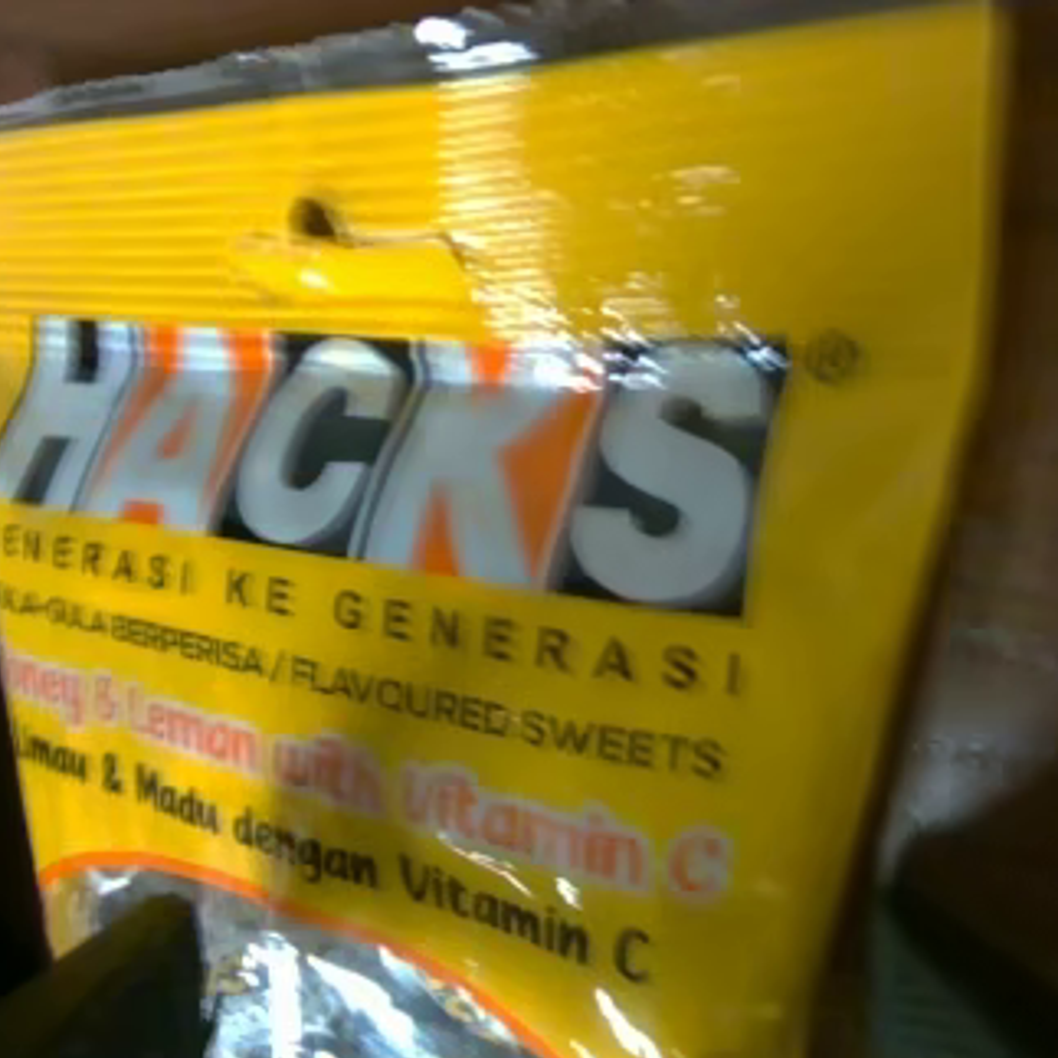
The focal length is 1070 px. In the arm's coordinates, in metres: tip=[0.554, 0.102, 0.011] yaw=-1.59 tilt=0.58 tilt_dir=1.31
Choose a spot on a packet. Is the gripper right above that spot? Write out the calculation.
Packet: pixel (470, 623)
Going straight down, the gripper lands at: (518, 975)
Offset right in the image ≈ -0.007 m
Offset up in the image ≈ 0.032 m
Image right, in the arm's axes = (cos(yaw), sin(yaw)) = (cos(-1.59), sin(-1.59)) = (-0.019, -1.000)
Image up, in the arm's axes = (-sin(yaw), cos(yaw)) = (1.000, -0.019)
Move = offset right × image right + offset up × image up = -0.007 × (-0.019, -1.000) + 0.032 × (1.000, -0.019) = (0.032, 0.006) m
Target = tip + move = (0.554, 0.102) + (0.032, 0.006) = (0.586, 0.108) m
Length of the move = √(0.032² + 0.006²) = 0.033 m
Lined up (within 0.02 m)? 0.033 ≥ 0.02, so no
